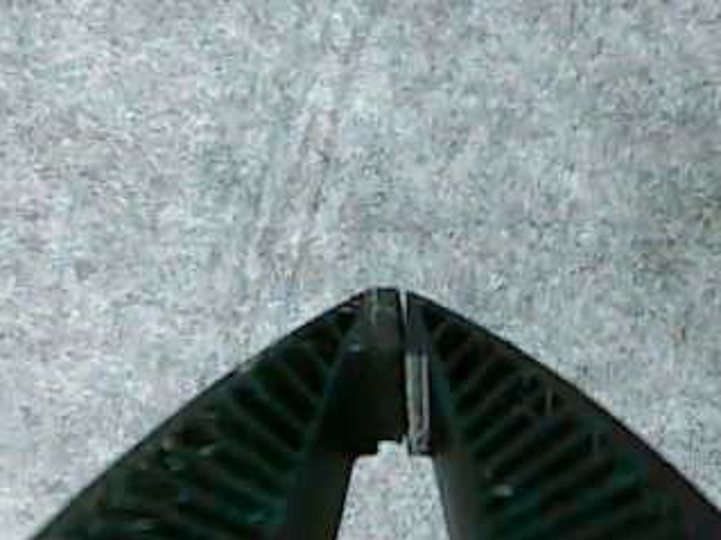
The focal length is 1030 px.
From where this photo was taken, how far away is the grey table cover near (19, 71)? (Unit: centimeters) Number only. 21.3
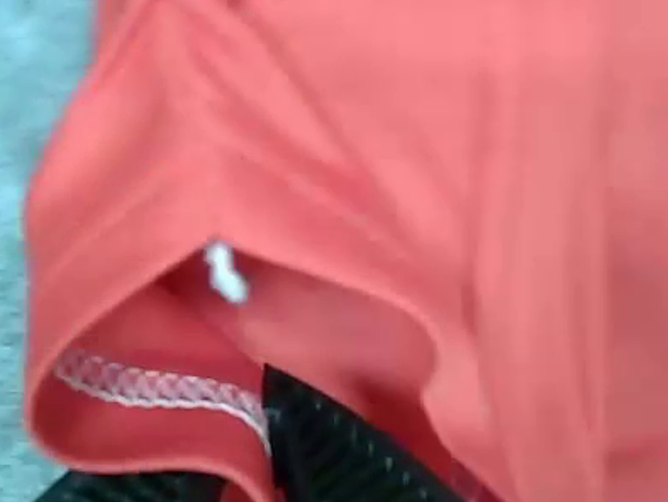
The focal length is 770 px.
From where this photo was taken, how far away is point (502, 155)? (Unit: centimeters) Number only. 14.2
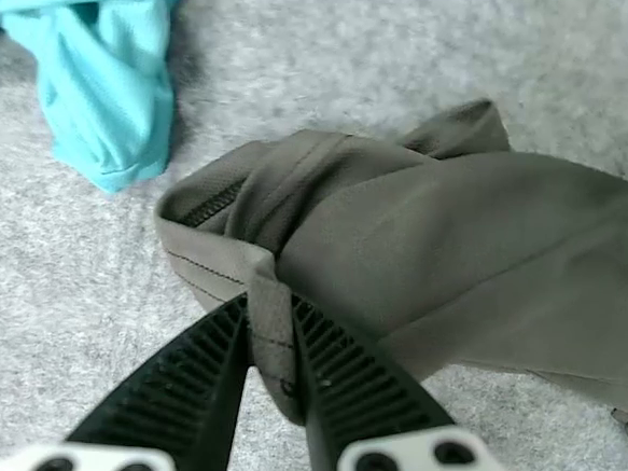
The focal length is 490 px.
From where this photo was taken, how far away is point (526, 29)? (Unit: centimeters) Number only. 19.8
